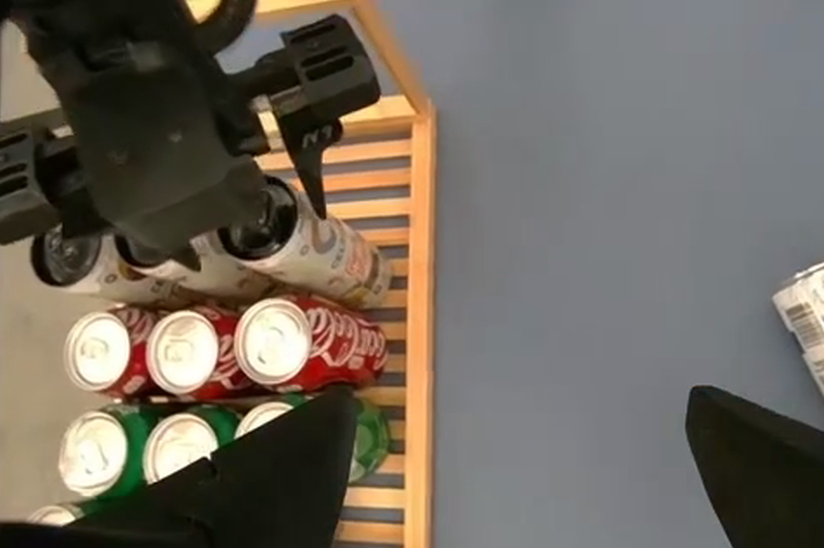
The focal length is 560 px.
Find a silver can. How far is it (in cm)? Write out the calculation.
Pixel: (300, 248)
Endpoints: (289, 284), (333, 218)
Apparent span = √((333 − 289)² + (284 − 218)²) = 79 px
Physical span ≈ 5.3 cm
Distance from the camera = focal length × physical span / apparent span = 560 × 5.3 / 79 = 37.6 cm
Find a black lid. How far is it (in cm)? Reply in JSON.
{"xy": [61, 257], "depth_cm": 36.2}
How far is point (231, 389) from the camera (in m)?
0.38
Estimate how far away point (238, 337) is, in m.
0.36
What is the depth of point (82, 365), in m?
0.38
